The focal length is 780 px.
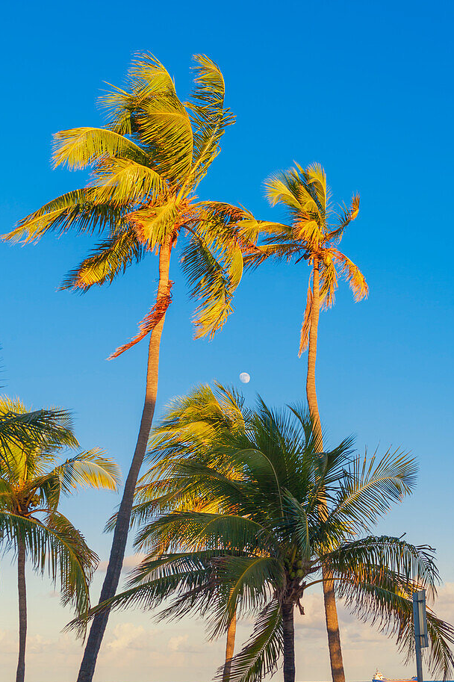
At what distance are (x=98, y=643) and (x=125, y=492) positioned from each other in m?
2.65

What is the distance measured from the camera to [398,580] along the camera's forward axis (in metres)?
12.4

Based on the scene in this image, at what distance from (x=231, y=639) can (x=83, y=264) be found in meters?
9.51

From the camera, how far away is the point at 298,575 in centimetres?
1245

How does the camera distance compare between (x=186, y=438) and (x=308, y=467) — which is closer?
(x=308, y=467)

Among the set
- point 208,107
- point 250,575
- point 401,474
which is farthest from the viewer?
point 208,107

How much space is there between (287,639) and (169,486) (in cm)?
429

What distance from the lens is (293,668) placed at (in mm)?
12366

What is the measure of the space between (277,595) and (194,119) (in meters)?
9.47

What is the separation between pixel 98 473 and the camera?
61.2 feet

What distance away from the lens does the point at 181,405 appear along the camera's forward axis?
18640mm

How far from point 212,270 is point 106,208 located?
8.19ft

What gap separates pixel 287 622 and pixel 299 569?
877mm

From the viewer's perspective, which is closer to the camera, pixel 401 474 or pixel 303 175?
pixel 401 474

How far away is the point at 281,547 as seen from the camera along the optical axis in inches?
486

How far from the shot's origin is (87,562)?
15675 mm

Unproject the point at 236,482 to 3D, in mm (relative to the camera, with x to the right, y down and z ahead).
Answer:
(156, 2360, 12856)

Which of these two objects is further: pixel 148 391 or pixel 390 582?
pixel 148 391

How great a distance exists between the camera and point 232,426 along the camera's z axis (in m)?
14.4

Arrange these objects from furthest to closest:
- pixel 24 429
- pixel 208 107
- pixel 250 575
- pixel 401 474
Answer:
pixel 208 107 > pixel 401 474 > pixel 250 575 > pixel 24 429

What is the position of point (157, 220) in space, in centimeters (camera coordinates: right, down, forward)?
(-128, -223, 1451)

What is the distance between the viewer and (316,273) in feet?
59.9

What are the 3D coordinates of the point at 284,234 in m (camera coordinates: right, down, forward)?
(1.34, -2.47, 18.09)
